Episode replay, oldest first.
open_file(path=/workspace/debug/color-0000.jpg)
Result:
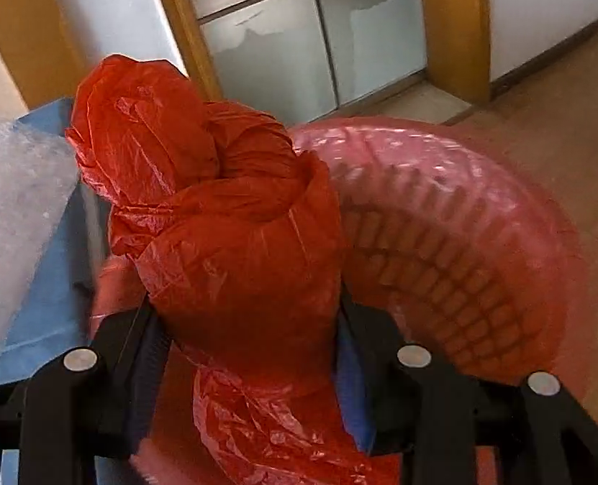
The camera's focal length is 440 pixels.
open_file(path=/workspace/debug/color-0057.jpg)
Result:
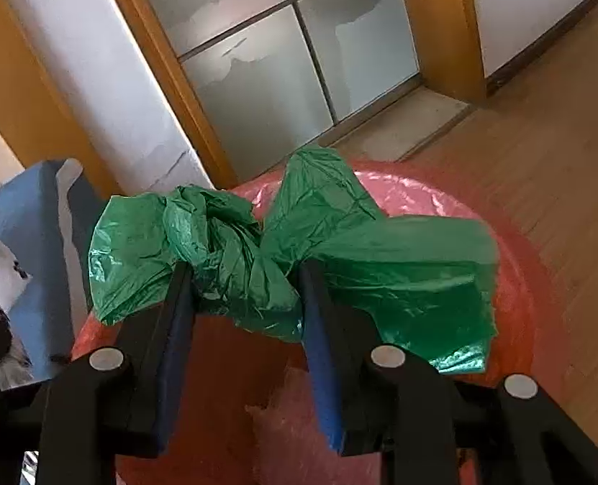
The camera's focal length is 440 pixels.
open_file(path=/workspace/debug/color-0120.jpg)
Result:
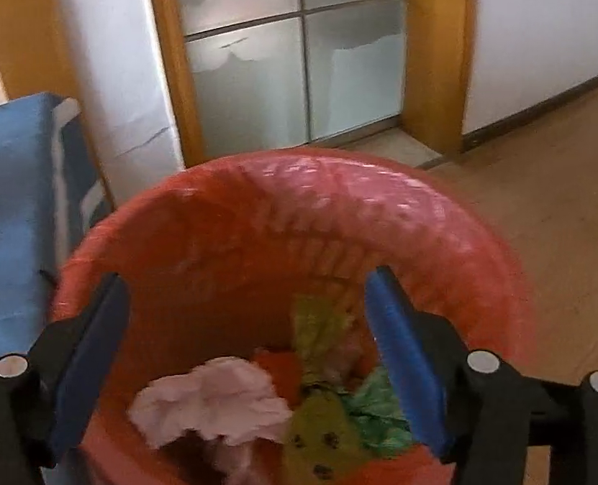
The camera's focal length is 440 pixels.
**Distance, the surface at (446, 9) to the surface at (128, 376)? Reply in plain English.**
As the crow flies, the surface at (446, 9) to the surface at (128, 376) is 145.7 cm.

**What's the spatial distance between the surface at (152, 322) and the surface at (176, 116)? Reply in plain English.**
The vector from the surface at (152, 322) to the surface at (176, 116) has a length of 77.9 cm.

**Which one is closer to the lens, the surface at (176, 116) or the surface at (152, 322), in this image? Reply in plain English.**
Checking the surface at (176, 116) against the surface at (152, 322), the one with less depth is the surface at (152, 322).

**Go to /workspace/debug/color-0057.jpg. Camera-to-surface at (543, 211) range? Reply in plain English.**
The surface at (543, 211) sits 112.1 cm from the camera.

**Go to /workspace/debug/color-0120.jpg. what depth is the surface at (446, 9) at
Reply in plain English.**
The distance between the lens and the surface at (446, 9) is 128.1 cm.

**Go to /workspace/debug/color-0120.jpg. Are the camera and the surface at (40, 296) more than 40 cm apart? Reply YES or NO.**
NO

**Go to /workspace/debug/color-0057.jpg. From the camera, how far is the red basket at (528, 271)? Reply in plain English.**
The range from the camera to the red basket at (528, 271) is 20.6 cm.

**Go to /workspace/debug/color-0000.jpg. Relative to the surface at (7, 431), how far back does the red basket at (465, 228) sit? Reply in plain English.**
The difference in camera distance, the red basket at (465, 228) minus the surface at (7, 431), is 24.8 cm.

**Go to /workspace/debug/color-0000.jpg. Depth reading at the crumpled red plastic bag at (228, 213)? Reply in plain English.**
Measured from the camera, the crumpled red plastic bag at (228, 213) is 9.3 cm away.

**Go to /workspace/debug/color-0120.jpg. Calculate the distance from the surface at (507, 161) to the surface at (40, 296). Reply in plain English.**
The distance from the surface at (507, 161) to the surface at (40, 296) is 172.9 cm.

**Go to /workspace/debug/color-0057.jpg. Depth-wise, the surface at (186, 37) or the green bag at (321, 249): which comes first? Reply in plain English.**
Weighing the surface at (186, 37) against the green bag at (321, 249) for camera distance, the nearer is the green bag at (321, 249).

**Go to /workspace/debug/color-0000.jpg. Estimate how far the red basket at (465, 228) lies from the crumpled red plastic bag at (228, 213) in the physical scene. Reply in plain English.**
The direct distance between the crumpled red plastic bag at (228, 213) and the red basket at (465, 228) works out to 26.0 cm.

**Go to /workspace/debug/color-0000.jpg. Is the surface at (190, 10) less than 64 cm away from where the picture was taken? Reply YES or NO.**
NO

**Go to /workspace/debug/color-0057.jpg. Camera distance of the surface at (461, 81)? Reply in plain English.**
Looking through the camera, the surface at (461, 81) is about 148.0 cm away.

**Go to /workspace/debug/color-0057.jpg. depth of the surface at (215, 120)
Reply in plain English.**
The depth of the surface at (215, 120) is 133.8 cm.

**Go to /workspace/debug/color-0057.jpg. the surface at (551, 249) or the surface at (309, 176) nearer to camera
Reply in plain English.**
The nearer to the camera, of the surface at (551, 249) and the surface at (309, 176), is the surface at (309, 176).

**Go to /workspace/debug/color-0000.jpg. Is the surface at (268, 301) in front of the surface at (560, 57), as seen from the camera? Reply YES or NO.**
YES

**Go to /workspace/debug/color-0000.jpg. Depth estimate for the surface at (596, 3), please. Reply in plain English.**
The distance between the lens and the surface at (596, 3) is 159.7 cm.

